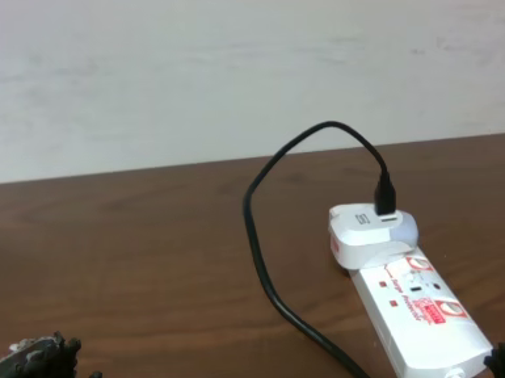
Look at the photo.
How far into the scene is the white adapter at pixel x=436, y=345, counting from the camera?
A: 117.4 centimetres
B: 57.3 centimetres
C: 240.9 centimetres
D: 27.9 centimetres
D: 27.9 centimetres
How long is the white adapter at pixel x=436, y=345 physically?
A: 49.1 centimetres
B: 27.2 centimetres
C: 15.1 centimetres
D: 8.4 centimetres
C: 15.1 centimetres
